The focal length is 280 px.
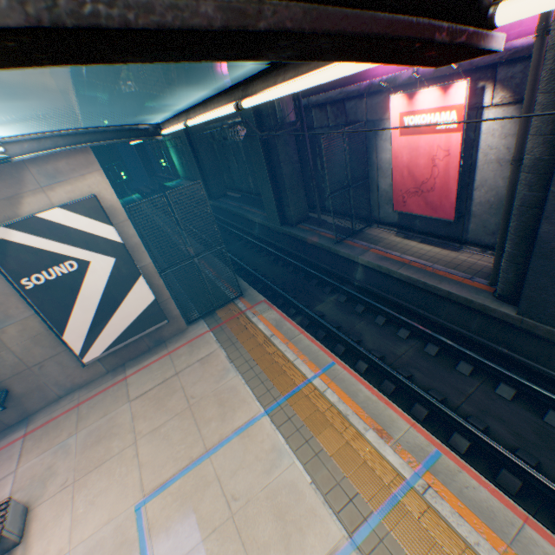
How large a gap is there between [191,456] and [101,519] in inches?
79.2

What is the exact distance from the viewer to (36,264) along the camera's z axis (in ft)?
22.9

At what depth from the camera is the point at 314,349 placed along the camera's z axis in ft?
27.6

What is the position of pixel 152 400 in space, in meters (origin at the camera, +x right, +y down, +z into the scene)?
(-3.71, 3.63, 8.21)

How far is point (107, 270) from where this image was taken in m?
7.87

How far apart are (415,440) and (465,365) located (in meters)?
3.52

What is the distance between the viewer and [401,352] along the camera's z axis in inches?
356

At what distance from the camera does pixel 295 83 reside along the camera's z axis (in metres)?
2.27

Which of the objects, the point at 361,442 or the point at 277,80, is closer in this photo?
the point at 277,80

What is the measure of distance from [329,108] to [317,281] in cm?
831

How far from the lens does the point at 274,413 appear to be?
6.96m

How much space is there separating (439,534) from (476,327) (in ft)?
20.2

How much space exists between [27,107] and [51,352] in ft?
22.1

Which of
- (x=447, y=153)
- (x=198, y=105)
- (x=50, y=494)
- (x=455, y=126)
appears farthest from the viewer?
(x=447, y=153)

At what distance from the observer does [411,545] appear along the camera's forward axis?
14.6 feet

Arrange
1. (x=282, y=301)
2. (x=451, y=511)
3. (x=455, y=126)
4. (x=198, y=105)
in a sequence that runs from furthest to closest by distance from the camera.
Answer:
(x=282, y=301), (x=455, y=126), (x=451, y=511), (x=198, y=105)

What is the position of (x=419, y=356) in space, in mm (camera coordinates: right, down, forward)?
(4471, 2502, 8750)

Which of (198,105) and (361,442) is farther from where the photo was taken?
(361,442)

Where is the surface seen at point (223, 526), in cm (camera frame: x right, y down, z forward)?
(-102, 471, 524)

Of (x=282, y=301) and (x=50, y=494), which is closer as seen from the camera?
(x=50, y=494)

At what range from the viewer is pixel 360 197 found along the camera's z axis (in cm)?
1437

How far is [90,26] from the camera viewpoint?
0.52m

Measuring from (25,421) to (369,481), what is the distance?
404 inches
